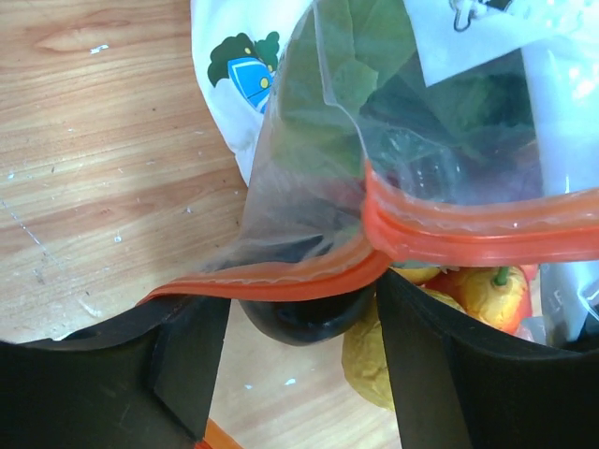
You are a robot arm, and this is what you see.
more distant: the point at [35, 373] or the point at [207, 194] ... The point at [207, 194]
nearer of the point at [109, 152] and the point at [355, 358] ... The point at [355, 358]
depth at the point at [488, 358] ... 6.0 cm
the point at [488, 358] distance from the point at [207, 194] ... 18.0 cm
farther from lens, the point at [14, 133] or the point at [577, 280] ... The point at [14, 133]
